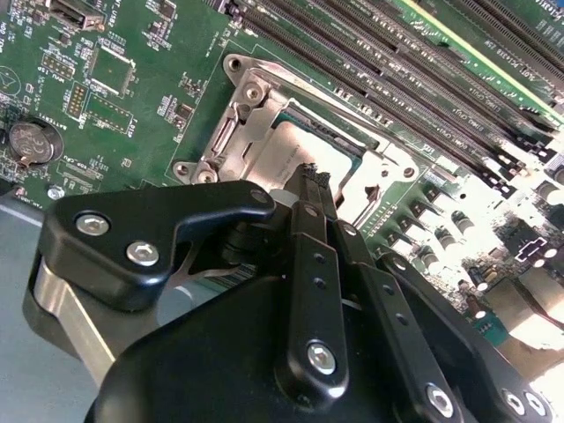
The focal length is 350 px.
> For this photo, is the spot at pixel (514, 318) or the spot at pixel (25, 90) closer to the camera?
the spot at pixel (25, 90)
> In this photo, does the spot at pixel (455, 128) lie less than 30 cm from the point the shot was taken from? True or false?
true
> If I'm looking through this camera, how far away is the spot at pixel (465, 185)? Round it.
17 cm
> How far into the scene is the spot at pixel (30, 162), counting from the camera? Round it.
17 cm
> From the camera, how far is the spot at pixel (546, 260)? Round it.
18 cm
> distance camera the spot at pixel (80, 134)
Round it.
16 cm
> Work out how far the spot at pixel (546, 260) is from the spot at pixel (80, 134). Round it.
24 cm
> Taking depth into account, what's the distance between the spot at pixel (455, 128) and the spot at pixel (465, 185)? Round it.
3 cm
